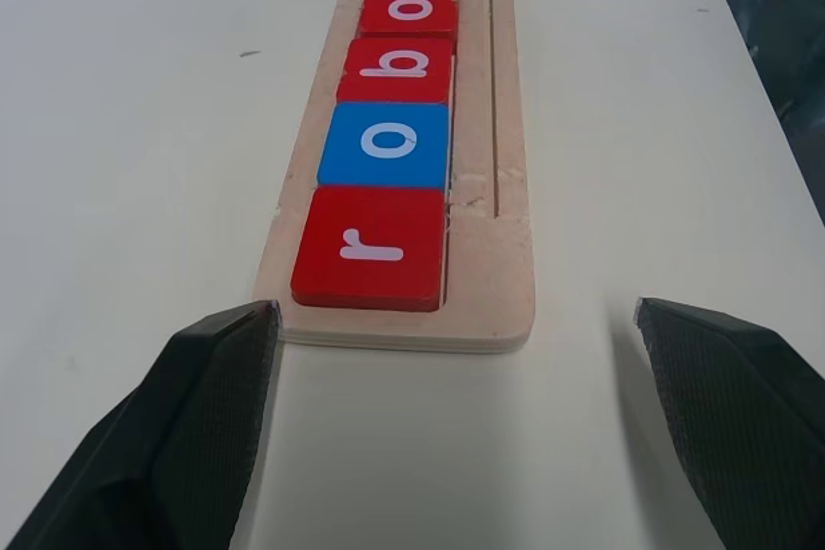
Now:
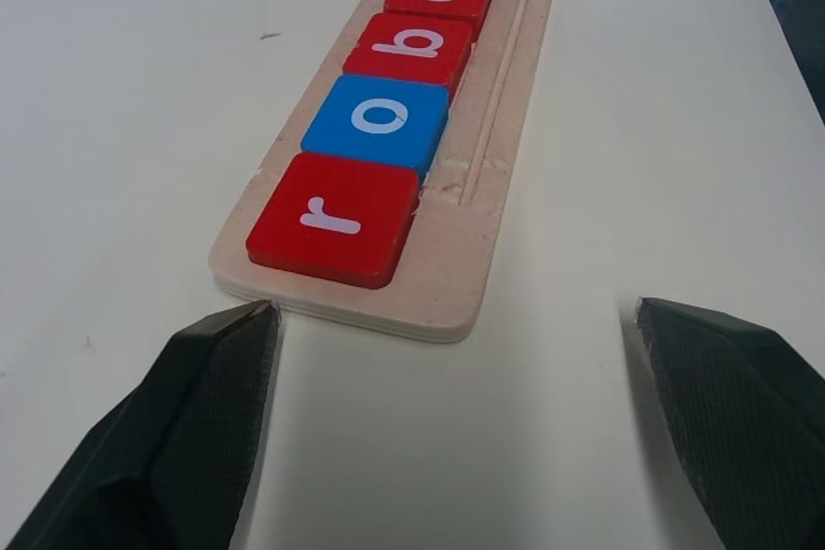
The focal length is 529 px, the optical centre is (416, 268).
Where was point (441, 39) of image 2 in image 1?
[425, 58]
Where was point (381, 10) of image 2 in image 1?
[357, 34]
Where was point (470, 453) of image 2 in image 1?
[558, 454]
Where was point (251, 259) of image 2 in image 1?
[298, 301]
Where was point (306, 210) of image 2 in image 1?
[343, 243]
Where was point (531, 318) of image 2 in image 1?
[578, 314]
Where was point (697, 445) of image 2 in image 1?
on the gripper
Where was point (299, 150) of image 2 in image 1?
[317, 184]
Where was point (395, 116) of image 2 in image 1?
[405, 139]
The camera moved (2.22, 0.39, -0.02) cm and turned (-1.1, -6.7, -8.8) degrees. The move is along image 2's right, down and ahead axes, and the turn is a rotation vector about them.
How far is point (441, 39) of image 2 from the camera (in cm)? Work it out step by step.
Same point in image 1: (425, 58)
Lens distortion: small
Without the rotation = (425, 58) rotated by (1.1, 6.7, 8.8) degrees = (521, 52)
Disparity in x = 521 - 441 = 80 px
Pixels from centre = 521 - 416 = 105 px
Depth = (focal length * move right - pixels from centre * move ahead) / disparity = (529 * 2.22 - 105 * (-0.02)) / 80 = (1174.38 - (-2.1)) / 80 = 1176.48 / 80 = 14.7 cm
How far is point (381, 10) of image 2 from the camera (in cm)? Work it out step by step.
Same point in image 1: (357, 34)
Lens distortion: small
Without the rotation = (357, 34) rotated by (1.1, 6.7, 8.8) degrees = (456, 21)
Disparity in x = 456 - 381 = 75 px
Pixels from centre = 456 - 416 = 40 px
Depth = (focal length * move right - pixels from centre * move ahead) / disparity = (529 * 2.22 - 40 * (-0.02)) / 75 = (1174.38 - (-0.8)) / 75 = 1175.18 / 75 = 15.7 cm
